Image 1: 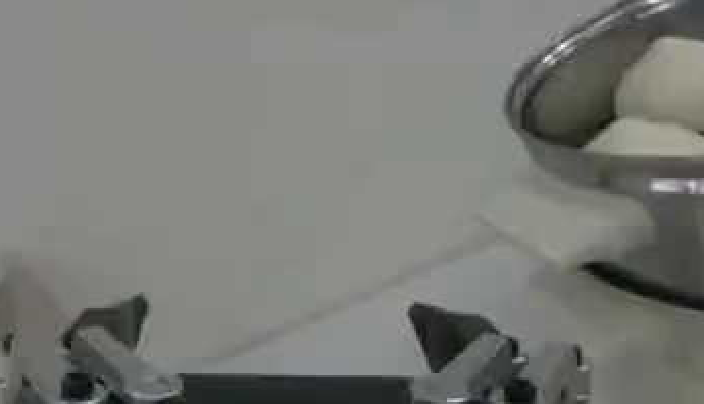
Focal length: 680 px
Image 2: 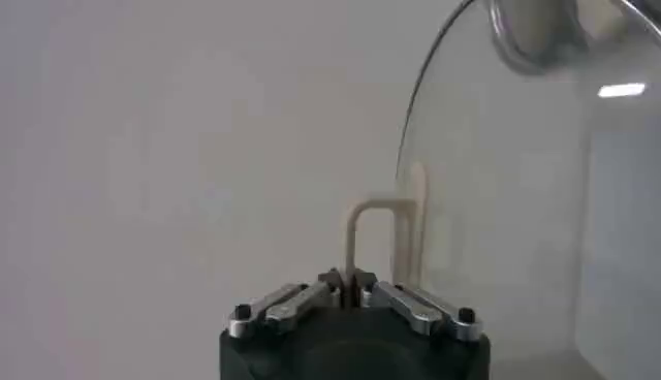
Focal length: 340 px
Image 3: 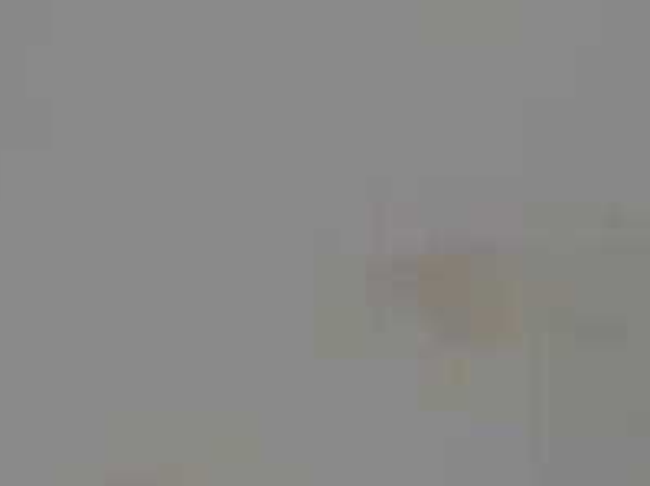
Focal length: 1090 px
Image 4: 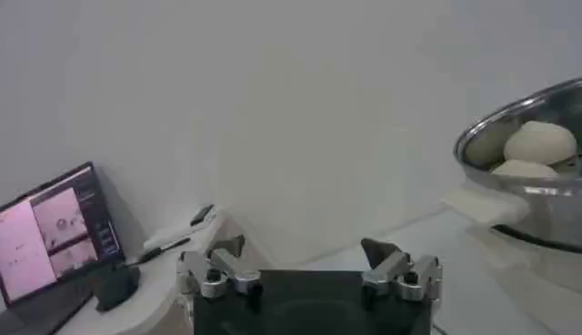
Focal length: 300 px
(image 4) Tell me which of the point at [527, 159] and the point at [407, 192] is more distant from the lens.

point at [407, 192]

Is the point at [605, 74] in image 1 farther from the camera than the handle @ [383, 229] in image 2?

no

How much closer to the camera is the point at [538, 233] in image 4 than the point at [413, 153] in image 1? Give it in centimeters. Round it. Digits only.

39

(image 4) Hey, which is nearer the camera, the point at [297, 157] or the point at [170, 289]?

point at [170, 289]

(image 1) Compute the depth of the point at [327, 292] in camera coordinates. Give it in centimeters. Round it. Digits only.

71

